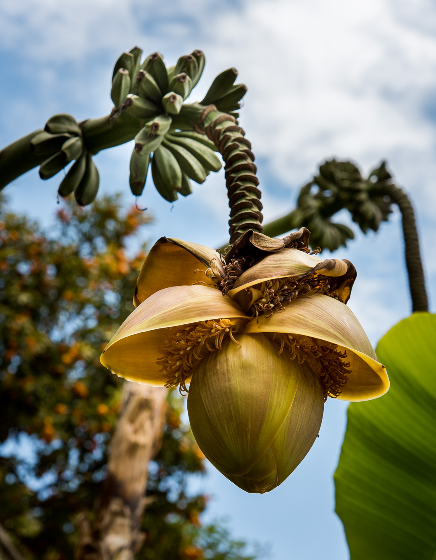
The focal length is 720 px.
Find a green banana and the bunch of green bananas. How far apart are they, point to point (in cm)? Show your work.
Green banana: at (198, 152), depth ≈ 100.6 cm
Bunch of green bananas: at (146, 123), depth ≈ 97.3 cm
Gap in the image plane ≈ 7.7 cm
Depth gap = 100.6 - 97.3 = 3.3 cm
Straight-line distance = √(gap in the image plane² + depth gap²) = √(7.7² + 3.3²) = 8.4 cm
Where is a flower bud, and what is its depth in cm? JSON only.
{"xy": [254, 411], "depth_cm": 69.8}
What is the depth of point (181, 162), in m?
1.007
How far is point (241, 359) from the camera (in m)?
0.712
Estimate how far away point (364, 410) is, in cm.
122.0
